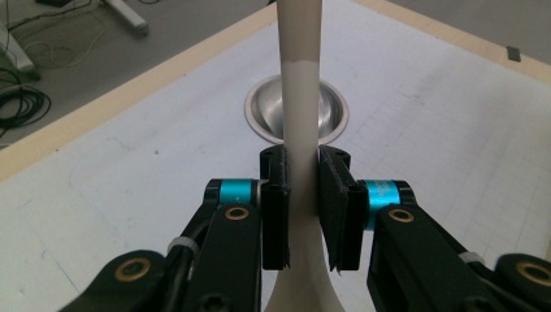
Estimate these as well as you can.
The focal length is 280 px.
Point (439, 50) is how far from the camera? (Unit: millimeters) 515
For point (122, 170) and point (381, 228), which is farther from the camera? point (122, 170)
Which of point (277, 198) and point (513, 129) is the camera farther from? point (513, 129)
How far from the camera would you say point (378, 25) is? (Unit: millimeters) 555
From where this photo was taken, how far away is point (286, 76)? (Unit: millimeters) 97
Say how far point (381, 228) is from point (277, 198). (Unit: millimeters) 27
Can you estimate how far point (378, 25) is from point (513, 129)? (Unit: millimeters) 300
